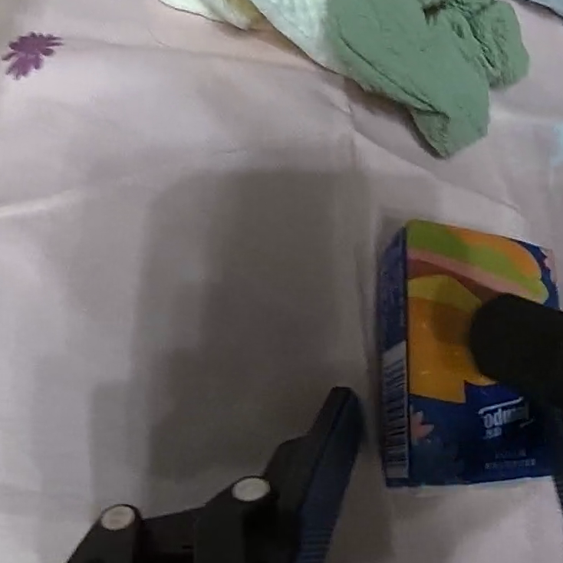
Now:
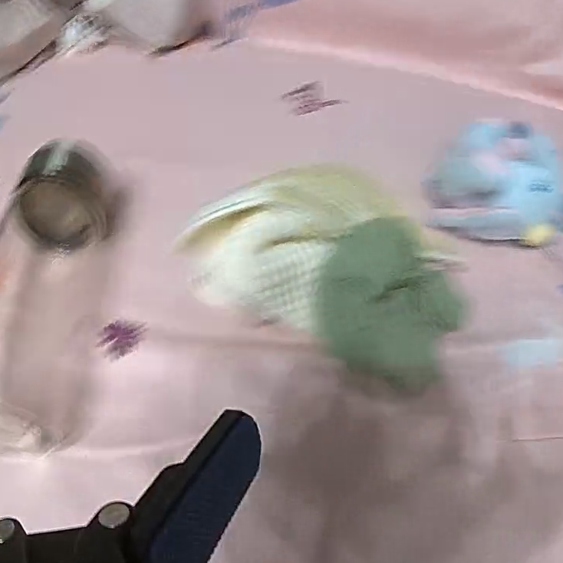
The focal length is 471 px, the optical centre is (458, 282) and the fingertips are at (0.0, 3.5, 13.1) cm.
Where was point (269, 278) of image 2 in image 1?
out of view
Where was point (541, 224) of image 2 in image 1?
out of view
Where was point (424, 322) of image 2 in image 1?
[477, 59]
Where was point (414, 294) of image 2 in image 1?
[465, 22]
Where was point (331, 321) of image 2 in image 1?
[353, 29]
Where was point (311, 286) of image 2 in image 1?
out of view
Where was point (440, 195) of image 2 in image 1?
out of view
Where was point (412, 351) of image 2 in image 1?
[457, 90]
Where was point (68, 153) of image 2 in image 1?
out of view
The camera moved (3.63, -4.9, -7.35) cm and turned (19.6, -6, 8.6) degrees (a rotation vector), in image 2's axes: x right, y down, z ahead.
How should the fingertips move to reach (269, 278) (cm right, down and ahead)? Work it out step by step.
Match in image 1: out of view, so can't triangulate
Estimated depth ≈ 21.8 cm
Right of the camera ≈ -9.3 cm
Down from the camera ≈ -0.2 cm
From the fingertips = (right, down, depth) − fingertips = (-9.3, -0.2, 21.8) − (0.0, 3.5, 13.1) = (-9.3, -3.7, 8.7) cm
Between the fingers? no
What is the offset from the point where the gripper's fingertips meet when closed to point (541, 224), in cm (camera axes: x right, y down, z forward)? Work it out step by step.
Match in image 1: out of view, so can't triangulate
Estimated depth ≈ 35.0 cm
Right of the camera = (x − centre x) × depth ÷ focal length = (541 − 458) × 35.0 ÷ 471 = 6.2 cm
Down from the camera = (y − centre y) × depth ÷ focal length = (224 − 282) × 35.0 ÷ 471 = -4.3 cm
From the fingertips = (right, down, depth) − fingertips = (6.2, -4.3, 35.0) − (0.0, 3.5, 13.1) = (6.2, -7.8, 21.9) cm
Between the fingers? no
